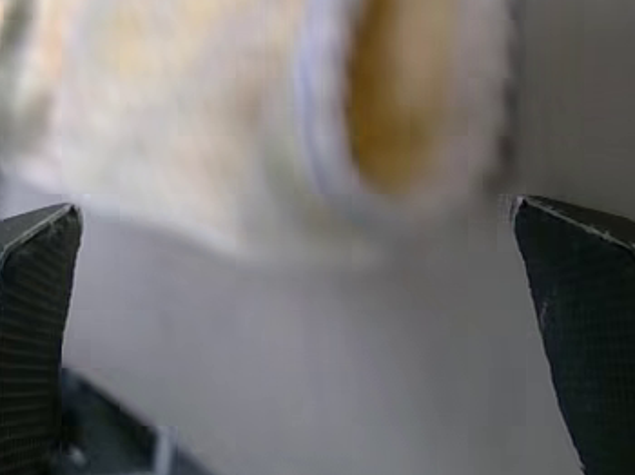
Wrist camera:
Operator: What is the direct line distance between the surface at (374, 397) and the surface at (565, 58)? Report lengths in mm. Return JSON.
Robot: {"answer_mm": 68}
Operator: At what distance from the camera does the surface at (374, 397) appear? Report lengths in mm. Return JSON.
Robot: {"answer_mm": 135}
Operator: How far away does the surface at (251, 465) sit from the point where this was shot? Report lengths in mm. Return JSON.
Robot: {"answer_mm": 172}
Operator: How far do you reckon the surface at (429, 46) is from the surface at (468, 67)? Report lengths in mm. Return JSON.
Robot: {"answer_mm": 7}
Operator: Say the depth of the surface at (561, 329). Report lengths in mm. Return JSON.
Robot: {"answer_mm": 91}
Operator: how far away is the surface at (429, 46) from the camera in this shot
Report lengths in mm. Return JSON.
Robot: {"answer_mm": 111}
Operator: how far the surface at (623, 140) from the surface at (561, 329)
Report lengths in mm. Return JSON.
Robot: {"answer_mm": 25}
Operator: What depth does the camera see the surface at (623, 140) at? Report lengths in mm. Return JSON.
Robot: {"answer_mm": 94}
